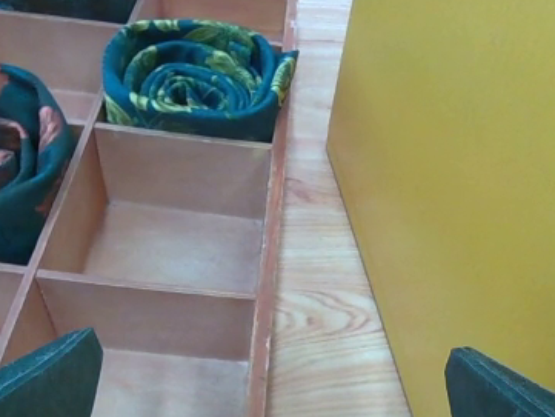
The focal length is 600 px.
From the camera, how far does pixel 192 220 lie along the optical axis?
302 mm

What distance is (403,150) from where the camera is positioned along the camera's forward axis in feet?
0.784

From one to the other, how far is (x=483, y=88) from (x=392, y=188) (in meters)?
0.079

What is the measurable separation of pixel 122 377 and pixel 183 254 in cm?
7.0

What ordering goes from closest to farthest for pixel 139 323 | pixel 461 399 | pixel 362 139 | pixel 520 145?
1. pixel 461 399
2. pixel 520 145
3. pixel 139 323
4. pixel 362 139

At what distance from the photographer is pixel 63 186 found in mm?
244

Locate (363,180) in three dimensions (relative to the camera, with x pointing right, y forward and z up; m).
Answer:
(0.041, 0.289, 0.013)

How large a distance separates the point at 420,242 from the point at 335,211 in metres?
0.100

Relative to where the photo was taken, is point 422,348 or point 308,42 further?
point 308,42

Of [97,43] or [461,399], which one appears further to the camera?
[97,43]

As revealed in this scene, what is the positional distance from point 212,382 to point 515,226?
13.7cm

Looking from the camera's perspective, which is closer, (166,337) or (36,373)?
(36,373)

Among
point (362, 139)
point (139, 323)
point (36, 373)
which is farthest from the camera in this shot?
point (362, 139)

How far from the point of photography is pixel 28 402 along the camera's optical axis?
104 millimetres

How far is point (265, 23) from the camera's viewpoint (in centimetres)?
41.6

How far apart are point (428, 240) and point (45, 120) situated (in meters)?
0.155

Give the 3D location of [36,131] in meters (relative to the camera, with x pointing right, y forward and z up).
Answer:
(-0.099, 0.251, 0.031)

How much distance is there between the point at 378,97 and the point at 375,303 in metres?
0.093

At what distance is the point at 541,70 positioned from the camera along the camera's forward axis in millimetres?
150

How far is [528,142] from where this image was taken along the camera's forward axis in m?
0.156

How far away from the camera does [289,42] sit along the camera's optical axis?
338 mm

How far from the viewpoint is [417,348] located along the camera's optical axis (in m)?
0.230

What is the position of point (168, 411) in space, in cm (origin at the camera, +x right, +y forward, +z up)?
(-4.3, 23.0, -8.0)
